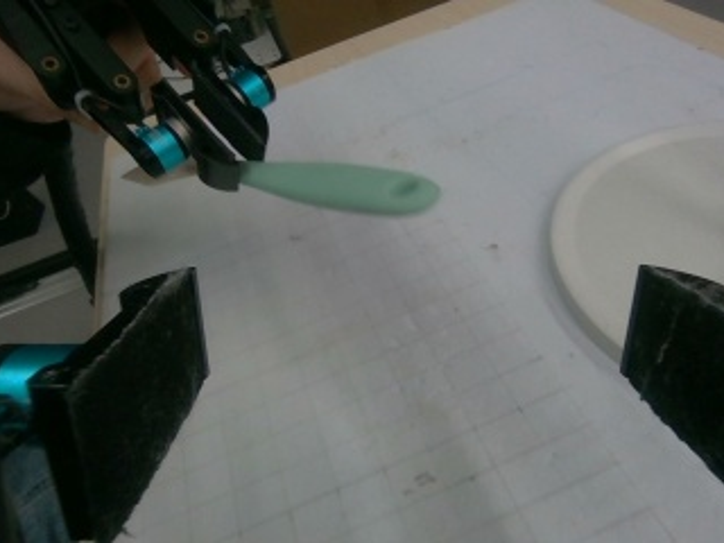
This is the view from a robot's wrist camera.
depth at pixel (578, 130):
35.9 centimetres
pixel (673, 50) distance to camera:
39.9 centimetres
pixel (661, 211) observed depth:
28.0 centimetres
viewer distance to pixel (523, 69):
42.9 centimetres
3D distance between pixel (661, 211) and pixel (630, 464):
14.9 centimetres
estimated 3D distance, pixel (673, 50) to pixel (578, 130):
13.0 centimetres
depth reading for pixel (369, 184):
12.8 centimetres
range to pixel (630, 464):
20.8 centimetres
